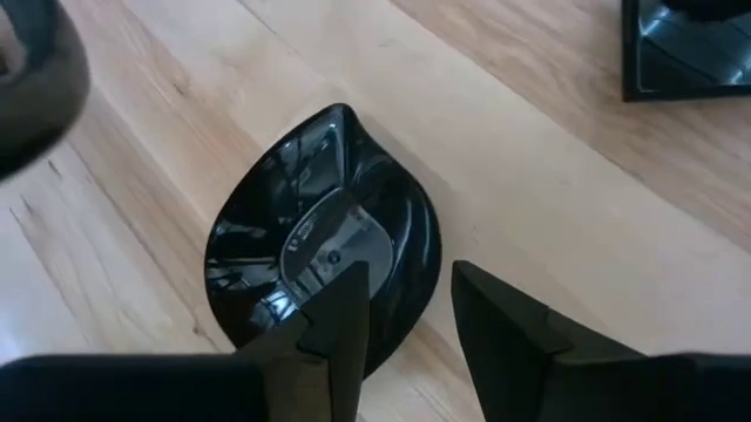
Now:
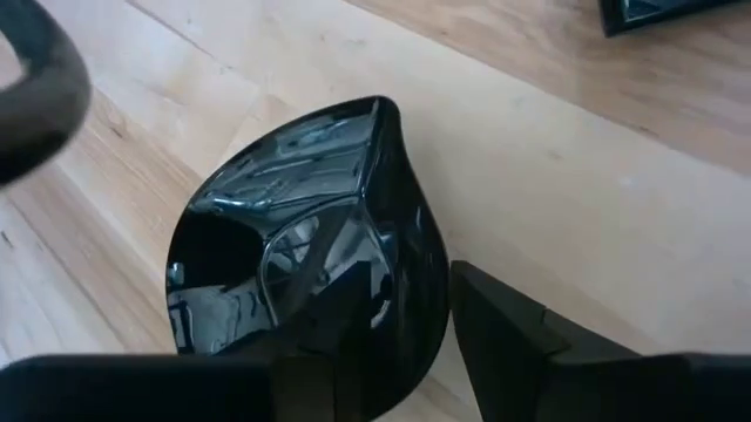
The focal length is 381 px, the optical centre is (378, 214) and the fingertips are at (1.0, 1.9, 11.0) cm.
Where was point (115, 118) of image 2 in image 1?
[178, 75]
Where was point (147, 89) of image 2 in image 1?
[215, 56]
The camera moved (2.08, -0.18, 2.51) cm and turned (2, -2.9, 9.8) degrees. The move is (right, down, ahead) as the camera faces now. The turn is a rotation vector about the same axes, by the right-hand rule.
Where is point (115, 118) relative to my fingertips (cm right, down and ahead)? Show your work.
In image 1: (178, 75)
Lens distortion: small
With the camera's turn undone = (178, 75) rotated by (-2, 2.9, -9.8) degrees = (185, 126)
Disparity in x = 185 - 115 = 70 px
Pixels from centre = 185 - 378 = -193 px
Depth = (focal length * move right - pixels from centre * move ahead) / disparity = (381 * 2.08 - (-193) * 2.51) / 70 = (792.48 - (-484.43)) / 70 = 1276.91 / 70 = 18.2 cm
Right of the camera ~ -12.7 cm
Down from the camera ~ -4.7 cm
From the fingertips = (right, down, depth) - fingertips = (-12.7, -4.7, 18.2) - (1.0, 1.9, 11.0) = (-13.7, -6.6, 7.2) cm
Is that point where the fingertips would close? no
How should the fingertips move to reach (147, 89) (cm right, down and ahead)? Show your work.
In image 1: (215, 56)
Lens distortion: small
With the camera's turn undone = (215, 56) rotated by (-2, 2.9, -9.8) degrees = (217, 102)
Disparity in x = 217 - 147 = 70 px
Pixels from centre = 217 - 378 = -161 px
Depth = (focal length * move right - pixels from centre * move ahead) / disparity = (381 * 2.08 - (-161) * 2.51) / 70 = (792.48 - (-404.11)) / 70 = 1196.59 / 70 = 17.1 cm
Right of the camera ~ -10.5 cm
Down from the camera ~ -5.7 cm
From the fingertips = (right, down, depth) - fingertips = (-10.5, -5.7, 17.1) - (1.0, 1.9, 11.0) = (-11.5, -7.6, 6.1) cm
Is that point where the fingertips would close? no
